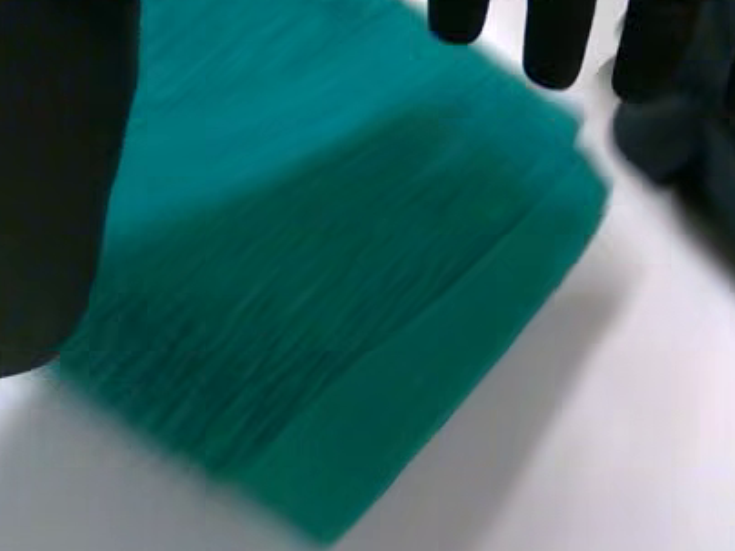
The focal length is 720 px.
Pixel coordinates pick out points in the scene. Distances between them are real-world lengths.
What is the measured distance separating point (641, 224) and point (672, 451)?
89mm

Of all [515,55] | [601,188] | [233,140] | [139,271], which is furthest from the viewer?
[515,55]

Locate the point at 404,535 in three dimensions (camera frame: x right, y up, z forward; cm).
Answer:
(0.8, -5.5, 14.8)

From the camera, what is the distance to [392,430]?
163 millimetres

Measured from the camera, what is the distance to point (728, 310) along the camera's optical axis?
23.6 centimetres

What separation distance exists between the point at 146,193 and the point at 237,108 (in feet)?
0.143

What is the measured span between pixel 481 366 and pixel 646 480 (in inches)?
2.16

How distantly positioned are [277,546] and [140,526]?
0.025 meters

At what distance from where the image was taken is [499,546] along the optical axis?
154 mm

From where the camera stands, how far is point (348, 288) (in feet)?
0.589

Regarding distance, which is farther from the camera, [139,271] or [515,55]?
[515,55]

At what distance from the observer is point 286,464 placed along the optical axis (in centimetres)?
14.9

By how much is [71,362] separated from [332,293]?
0.060 metres

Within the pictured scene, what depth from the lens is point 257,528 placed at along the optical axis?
0.453ft

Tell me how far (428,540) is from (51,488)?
0.074 meters

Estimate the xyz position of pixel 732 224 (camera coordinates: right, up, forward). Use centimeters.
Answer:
(12.4, 1.8, 23.4)

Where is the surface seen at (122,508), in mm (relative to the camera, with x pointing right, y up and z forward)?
(-44, -42, 131)

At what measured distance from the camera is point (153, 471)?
0.449ft

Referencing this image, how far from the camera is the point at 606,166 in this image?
0.256 meters

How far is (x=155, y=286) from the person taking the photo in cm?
16.4

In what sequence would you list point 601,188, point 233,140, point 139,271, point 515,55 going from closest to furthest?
point 139,271
point 233,140
point 601,188
point 515,55

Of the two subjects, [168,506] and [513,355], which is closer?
[168,506]

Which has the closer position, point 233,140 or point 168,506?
point 168,506
